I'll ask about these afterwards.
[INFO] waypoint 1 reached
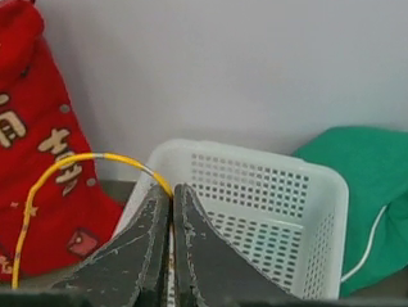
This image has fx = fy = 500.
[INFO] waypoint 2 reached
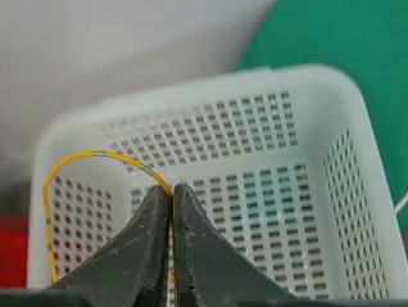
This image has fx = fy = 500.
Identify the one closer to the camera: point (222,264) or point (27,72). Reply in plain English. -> Point (222,264) is closest.
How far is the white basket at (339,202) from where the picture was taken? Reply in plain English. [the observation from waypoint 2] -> Close to 0.419 m.
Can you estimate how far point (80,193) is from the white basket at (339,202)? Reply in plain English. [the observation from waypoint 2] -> My estimate is 0.221 m.
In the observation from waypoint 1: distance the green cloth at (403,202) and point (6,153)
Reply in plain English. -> My estimate is 0.508 m.
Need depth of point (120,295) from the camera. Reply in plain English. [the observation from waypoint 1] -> Looks like 0.075 m.
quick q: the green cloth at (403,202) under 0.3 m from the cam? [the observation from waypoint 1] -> No.
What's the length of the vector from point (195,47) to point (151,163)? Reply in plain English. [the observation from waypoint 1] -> That's roughly 0.167 m.
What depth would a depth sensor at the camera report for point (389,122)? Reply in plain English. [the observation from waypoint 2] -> The camera is 0.395 m from point (389,122).
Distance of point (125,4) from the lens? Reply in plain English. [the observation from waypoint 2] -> Roughly 0.430 m from the viewpoint.
